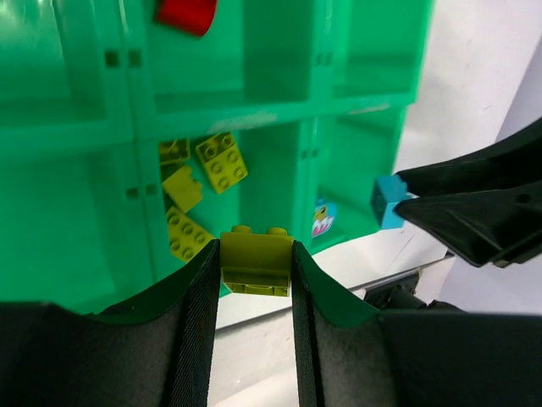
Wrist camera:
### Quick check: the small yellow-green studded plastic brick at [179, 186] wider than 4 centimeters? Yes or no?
No.

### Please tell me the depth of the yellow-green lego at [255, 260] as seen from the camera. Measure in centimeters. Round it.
About 14 centimeters from the camera.

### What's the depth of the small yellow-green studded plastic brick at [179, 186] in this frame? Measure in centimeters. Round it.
Somewhere near 23 centimeters.

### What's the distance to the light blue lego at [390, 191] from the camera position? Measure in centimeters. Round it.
Looks like 26 centimeters.

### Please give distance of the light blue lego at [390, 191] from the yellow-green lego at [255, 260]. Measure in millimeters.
Roughly 158 millimeters.

